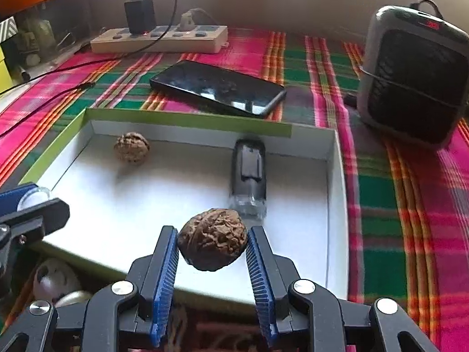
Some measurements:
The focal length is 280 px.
If paint floods the photo upward from the bottom, does the walnut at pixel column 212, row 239 stay clear of it longer than the black phone? No
Suppose a depth sensor's output is colored so far things are bright and near things are dark. Which of the walnut or the black phone shows up brighter? The black phone
Would the black phone need a longer hook than the walnut to pull it in to the camera? Yes
With a dark bar growing down from the image's top, would the walnut stay uncovered longer than the black phone? Yes
